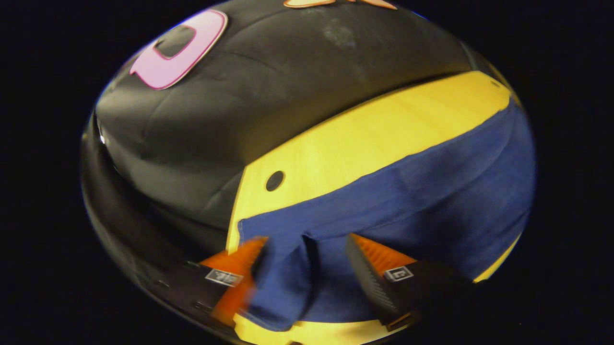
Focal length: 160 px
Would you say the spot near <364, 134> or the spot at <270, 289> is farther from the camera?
Looks like the spot near <364, 134>.
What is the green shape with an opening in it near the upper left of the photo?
It's pink, not green
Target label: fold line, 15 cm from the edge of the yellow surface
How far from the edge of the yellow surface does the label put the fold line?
The label puts the fold line 15 cm from the edge.
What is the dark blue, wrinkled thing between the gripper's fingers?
A piece of fabric
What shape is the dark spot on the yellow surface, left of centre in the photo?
It is round, like a small oval or circle.
